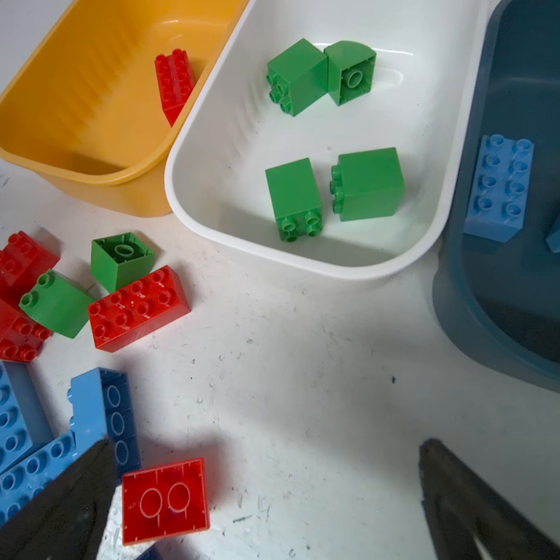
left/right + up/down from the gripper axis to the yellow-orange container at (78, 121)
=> You'd move 17.8 centimetres to the left and 7.5 centimetres up.
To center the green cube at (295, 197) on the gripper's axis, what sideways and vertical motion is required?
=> The alignment correction needed for the green cube at (295, 197) in the tool frame is 2.1 centimetres to the right and 3.6 centimetres up.
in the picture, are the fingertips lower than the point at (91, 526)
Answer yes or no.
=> No.
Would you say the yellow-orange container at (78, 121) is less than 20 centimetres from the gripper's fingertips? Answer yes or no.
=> No.
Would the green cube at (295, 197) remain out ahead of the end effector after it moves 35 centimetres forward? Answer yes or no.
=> No.
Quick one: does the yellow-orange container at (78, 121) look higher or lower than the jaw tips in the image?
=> In the image, the yellow-orange container at (78, 121) appears higher than the jaw tips.
